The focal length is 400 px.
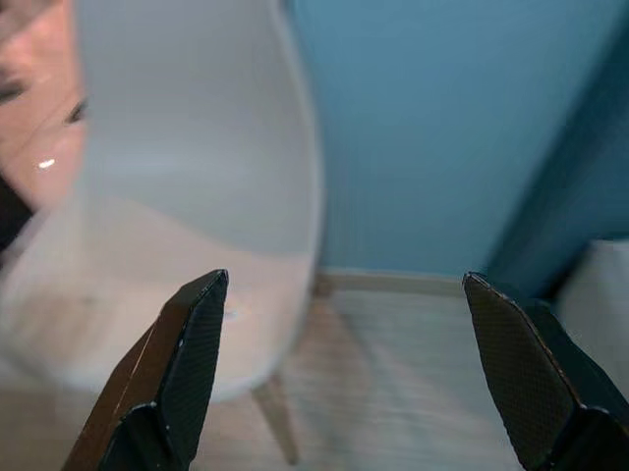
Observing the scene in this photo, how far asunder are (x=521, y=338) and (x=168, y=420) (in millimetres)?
71

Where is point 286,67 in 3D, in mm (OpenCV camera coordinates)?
(-34, -198, 482)

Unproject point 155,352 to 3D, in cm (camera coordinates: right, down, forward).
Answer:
(-3.0, 2.4, 7.6)

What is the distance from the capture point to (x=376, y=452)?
767mm

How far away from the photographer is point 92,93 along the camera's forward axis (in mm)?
577

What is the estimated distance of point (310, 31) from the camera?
483 millimetres

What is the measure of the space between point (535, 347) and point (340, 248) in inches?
30.10

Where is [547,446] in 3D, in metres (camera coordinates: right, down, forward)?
(0.043, 0.040, 0.072)

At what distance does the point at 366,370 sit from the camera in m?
0.849

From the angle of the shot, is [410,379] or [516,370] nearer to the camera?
[516,370]

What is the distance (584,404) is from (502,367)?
0.026 m

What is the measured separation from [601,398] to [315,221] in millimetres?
462

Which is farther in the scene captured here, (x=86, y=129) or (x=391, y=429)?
(x=391, y=429)

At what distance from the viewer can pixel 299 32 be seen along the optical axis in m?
0.485

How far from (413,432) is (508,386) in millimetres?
801

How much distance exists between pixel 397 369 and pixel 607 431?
32.99 inches

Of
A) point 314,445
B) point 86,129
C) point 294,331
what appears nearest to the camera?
point 294,331

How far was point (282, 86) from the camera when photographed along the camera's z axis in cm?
49.9

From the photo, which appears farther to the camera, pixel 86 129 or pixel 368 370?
pixel 368 370

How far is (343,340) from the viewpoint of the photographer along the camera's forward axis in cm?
89.1

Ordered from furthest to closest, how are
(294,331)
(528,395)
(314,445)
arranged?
(314,445)
(294,331)
(528,395)

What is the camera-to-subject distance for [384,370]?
2.779 ft

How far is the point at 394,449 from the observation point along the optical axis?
0.769 metres
